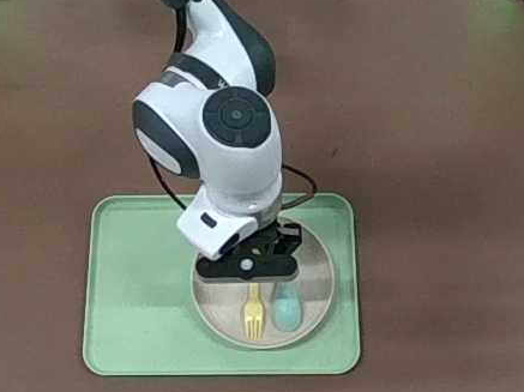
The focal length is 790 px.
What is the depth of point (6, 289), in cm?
114.0
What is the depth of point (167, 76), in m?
0.850
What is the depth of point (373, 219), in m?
1.165
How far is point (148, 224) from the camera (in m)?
1.168
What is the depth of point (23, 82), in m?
1.259
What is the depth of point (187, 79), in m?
0.841
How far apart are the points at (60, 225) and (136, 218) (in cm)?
11.4
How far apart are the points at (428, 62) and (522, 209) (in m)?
0.280
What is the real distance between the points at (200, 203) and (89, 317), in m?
0.304
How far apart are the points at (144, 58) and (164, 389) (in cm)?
53.8
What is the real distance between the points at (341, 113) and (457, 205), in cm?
22.9
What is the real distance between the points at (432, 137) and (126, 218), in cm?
48.1
